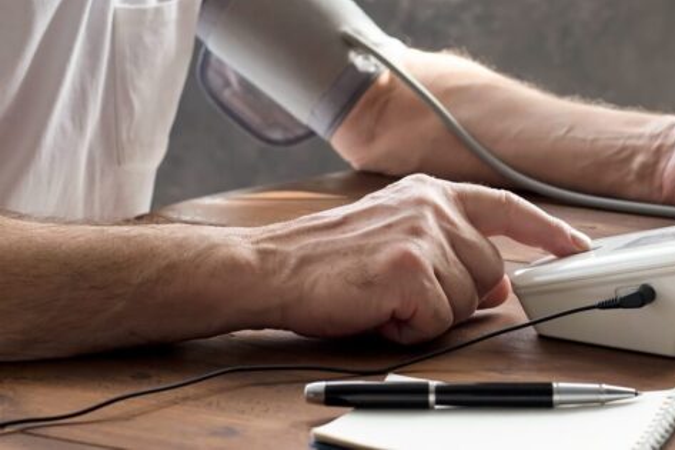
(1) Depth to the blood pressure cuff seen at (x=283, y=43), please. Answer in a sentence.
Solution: The blood pressure cuff seen at (x=283, y=43) sits 55.8 inches from the camera.
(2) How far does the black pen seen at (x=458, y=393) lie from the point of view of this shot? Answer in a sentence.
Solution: The black pen seen at (x=458, y=393) sits 35.5 inches from the camera.
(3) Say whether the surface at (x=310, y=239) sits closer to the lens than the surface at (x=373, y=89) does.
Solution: yes
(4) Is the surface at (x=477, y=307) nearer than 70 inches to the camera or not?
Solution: yes
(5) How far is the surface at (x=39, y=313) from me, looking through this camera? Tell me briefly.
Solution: The surface at (x=39, y=313) sits 38.6 inches from the camera.
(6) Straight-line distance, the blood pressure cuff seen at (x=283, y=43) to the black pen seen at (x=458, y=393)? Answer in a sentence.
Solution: The distance of the blood pressure cuff seen at (x=283, y=43) from the black pen seen at (x=458, y=393) is about 22.0 inches.
